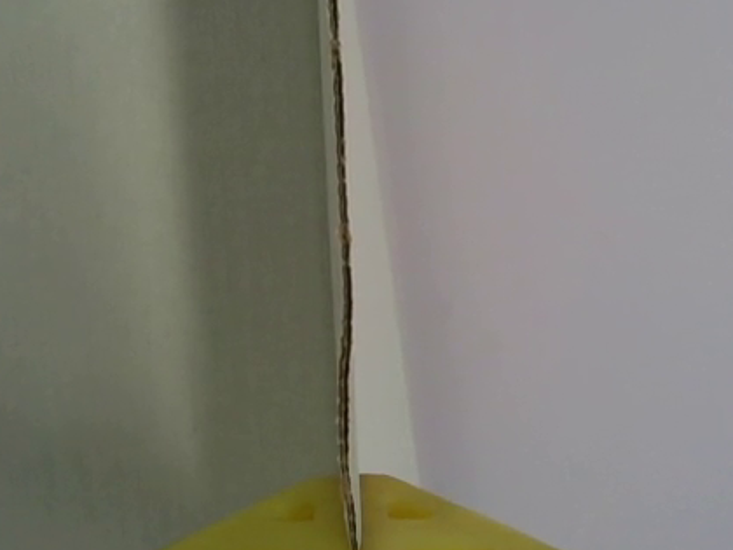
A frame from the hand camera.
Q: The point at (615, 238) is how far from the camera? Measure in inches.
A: 19.6
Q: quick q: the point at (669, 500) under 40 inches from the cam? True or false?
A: true
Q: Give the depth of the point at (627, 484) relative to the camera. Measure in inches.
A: 21.2
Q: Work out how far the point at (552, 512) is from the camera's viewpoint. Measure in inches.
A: 22.3
